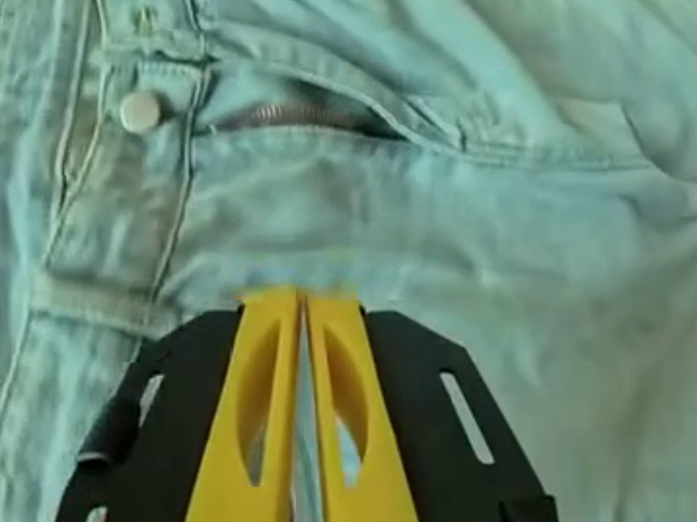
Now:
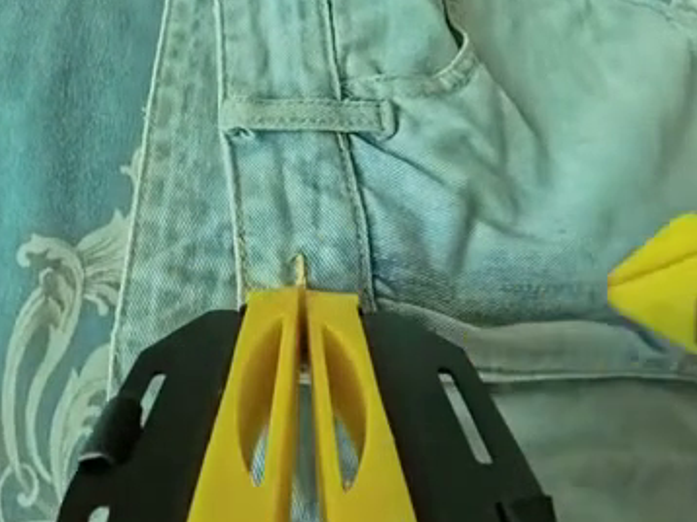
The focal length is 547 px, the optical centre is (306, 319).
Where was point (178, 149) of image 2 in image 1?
[21, 11]
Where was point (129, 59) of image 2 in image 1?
out of view
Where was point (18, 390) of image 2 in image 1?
out of view
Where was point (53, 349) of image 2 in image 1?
out of view
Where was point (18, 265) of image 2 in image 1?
out of view
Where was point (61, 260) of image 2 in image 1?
out of view
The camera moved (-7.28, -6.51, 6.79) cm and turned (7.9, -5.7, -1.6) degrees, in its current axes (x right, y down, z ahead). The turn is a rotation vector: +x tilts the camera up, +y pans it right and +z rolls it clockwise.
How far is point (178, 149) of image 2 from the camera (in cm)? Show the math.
Same point in image 1: (21, 11)
Lens distortion: too large to triangulate
Estimated depth ~ 21.6 cm
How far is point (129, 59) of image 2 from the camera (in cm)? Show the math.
Same point in image 1: out of view, so can't triangulate
Estimated depth ~ 22.7 cm
